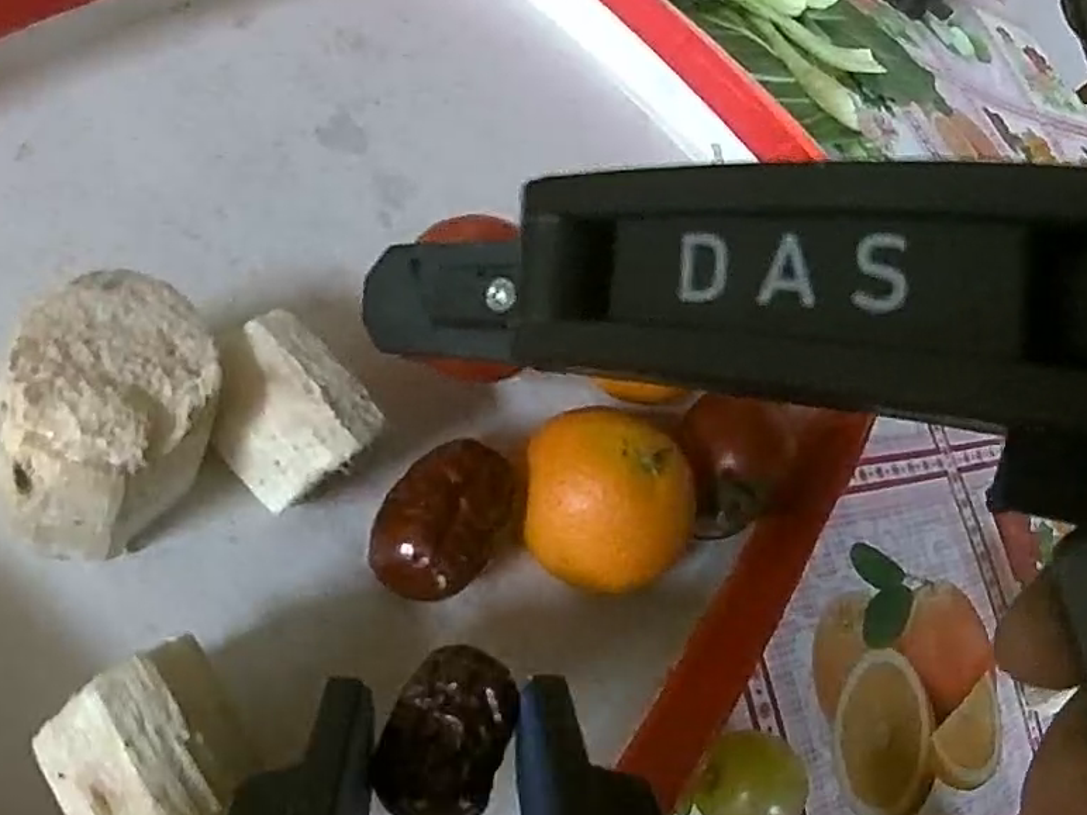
In this picture, how far from the camera is the small orange near (606,479), in meters? Return JSON.
=> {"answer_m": 0.151}
Measure the width of the small orange near (606,479) from the image. Report lengths in meters. Return JSON.
=> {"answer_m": 0.031}
How wide is the dark red date near (441,522), for grasping purposes, in meters? Return JSON.
=> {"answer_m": 0.021}
how long is the dark red date near (441,522) actually, not in the image
Report lengths in meters. Return JSON.
=> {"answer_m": 0.031}
What's the distance from my viewpoint to the dark red date near (441,522), in meters? Return JSON.
=> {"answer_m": 0.144}
